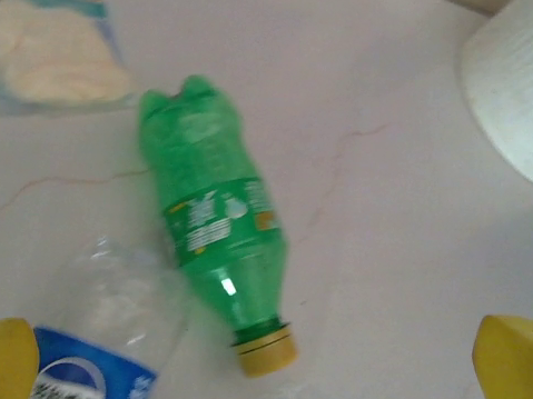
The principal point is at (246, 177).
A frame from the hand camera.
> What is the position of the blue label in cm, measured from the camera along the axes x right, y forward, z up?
(-5.6, 15.7, -7.7)
